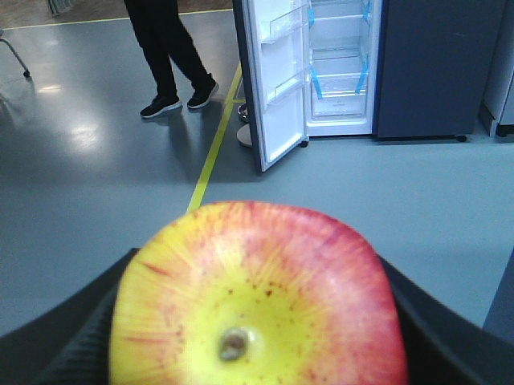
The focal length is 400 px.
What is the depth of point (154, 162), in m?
2.241
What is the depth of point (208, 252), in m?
0.089
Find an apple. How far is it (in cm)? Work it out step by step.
Location: (249, 293)
Endpoints: (118, 293), (391, 293)
Apparent size = 391 - 118 = 273 px
Physical size ≈ 6.1 cm
Distance from the camera = focal length · physical size / apparent size = 400 · 6.1 / 273 = 8.9 cm
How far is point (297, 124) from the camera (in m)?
2.057
